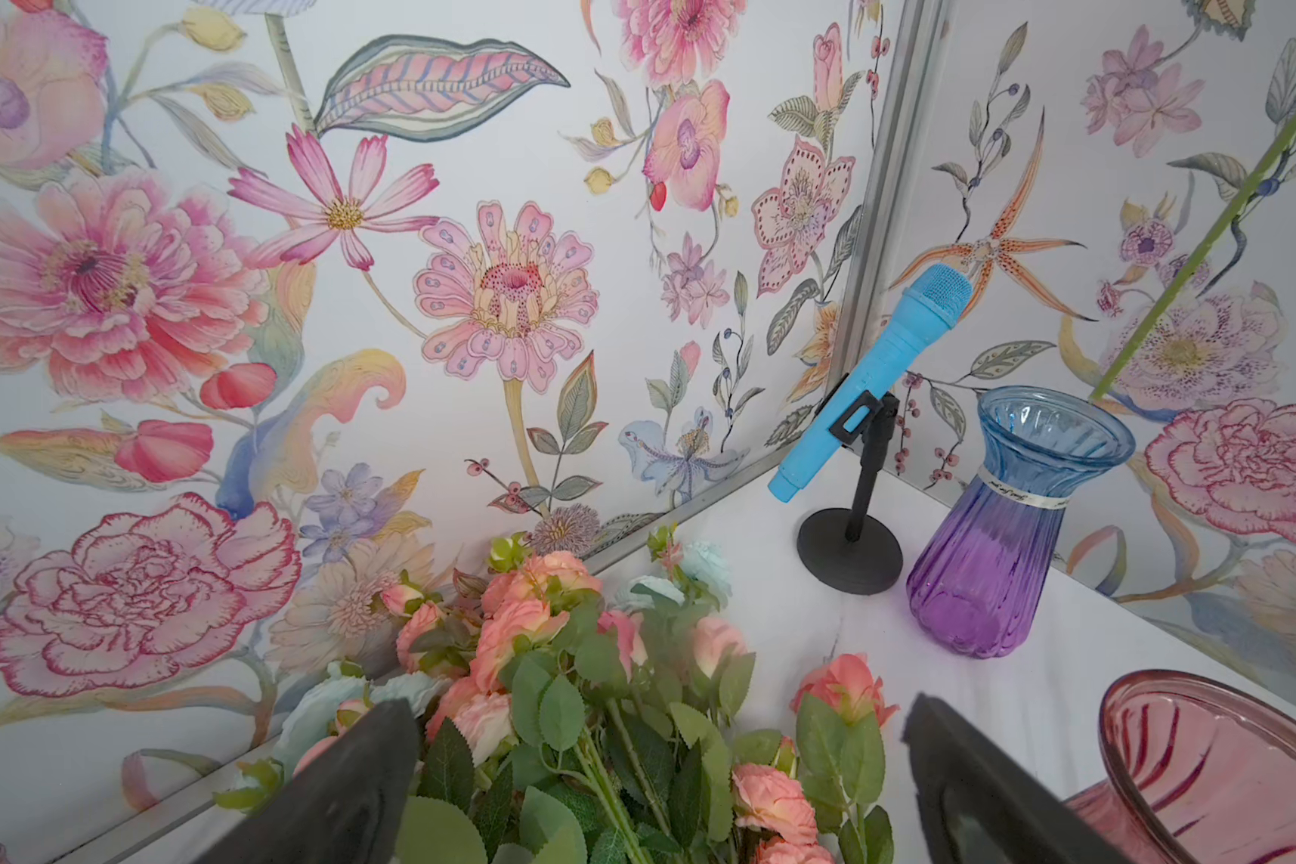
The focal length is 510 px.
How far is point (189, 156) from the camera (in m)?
0.26
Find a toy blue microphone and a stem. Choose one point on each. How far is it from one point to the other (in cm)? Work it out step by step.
Toy blue microphone: at (934, 300), depth: about 40.5 cm
Stem: at (515, 382), depth: about 43.3 cm
Difference in the image plane: about 34.6 cm
Depth difference = 43.3 - 40.5 = 2.8 cm
Total distance = sqrt(difference in the image plane^2 + depth difference^2) = sqrt(34.6^2 + 2.8^2) = 34.7 cm
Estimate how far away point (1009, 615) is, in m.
0.44
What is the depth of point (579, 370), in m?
0.47
